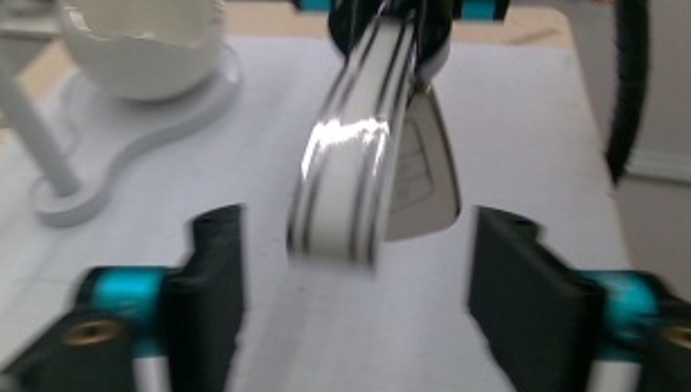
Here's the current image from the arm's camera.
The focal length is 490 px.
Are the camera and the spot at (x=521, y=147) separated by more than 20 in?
No.
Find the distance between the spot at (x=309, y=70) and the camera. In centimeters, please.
47 cm.
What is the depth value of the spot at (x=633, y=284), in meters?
0.08 m.
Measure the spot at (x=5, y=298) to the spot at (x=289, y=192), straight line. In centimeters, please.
20 cm.
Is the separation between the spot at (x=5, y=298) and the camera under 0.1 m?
No.
